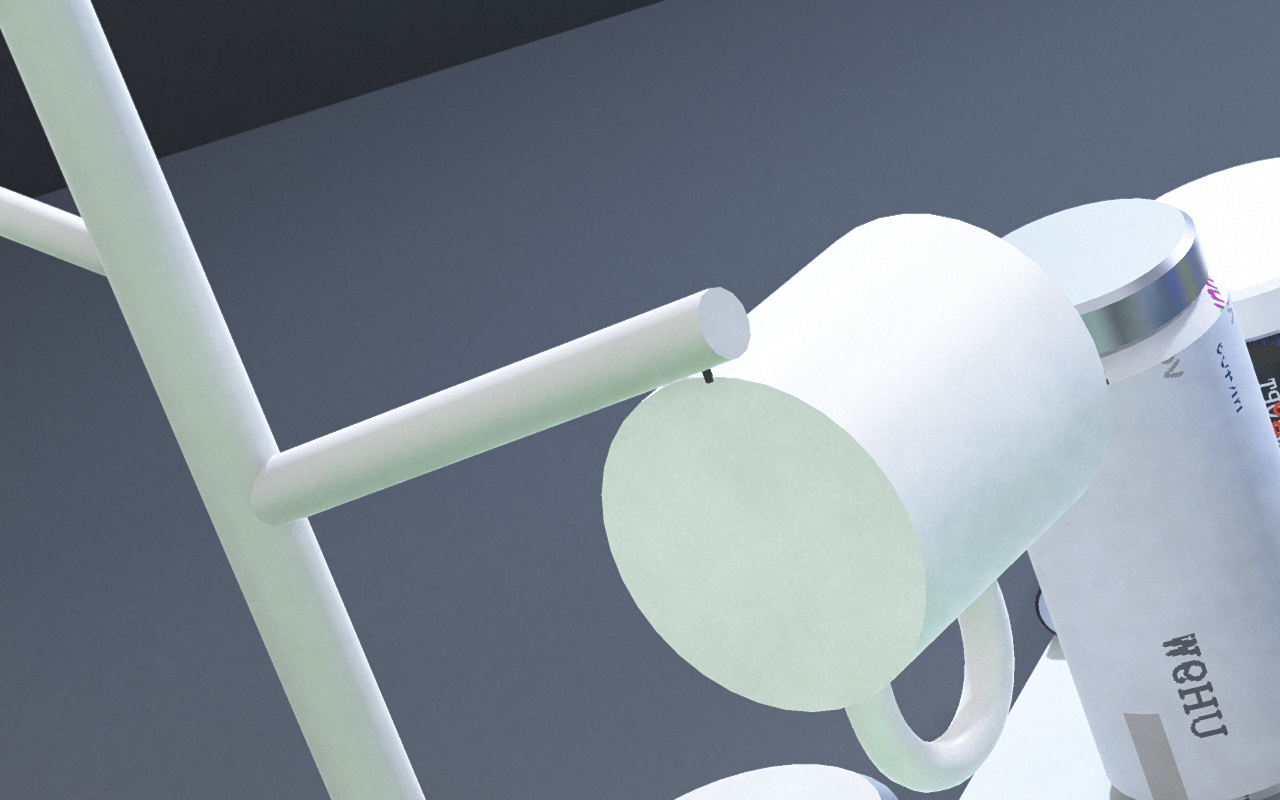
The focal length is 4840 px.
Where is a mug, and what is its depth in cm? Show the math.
Pixel: (864, 482)
Opposite edges: (746, 697), (1001, 239)
Span in pixels = √((1001 − 746)² + (697 − 239)²) = 524 px
Actual span ≈ 10.3 cm
Depth = focal length × actual span / span in pixels = 4840 × 10.3 / 524 = 95.1 cm
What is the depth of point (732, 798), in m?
1.21
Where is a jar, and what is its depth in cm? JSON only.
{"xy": [1167, 515], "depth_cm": 115.2}
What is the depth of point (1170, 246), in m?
1.15
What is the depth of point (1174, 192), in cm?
129.2
